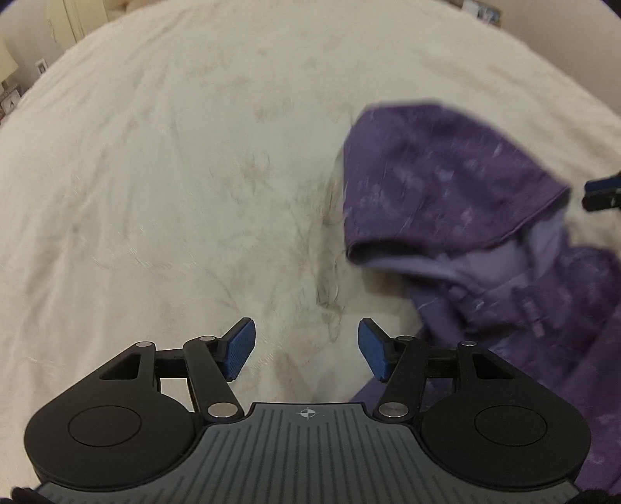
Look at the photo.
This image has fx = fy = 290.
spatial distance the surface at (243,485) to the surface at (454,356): 8 centimeters
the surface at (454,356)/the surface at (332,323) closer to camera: The surface at (454,356)
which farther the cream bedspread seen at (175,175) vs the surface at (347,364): The cream bedspread seen at (175,175)
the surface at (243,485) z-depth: 4 centimeters
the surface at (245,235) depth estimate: 21 centimeters
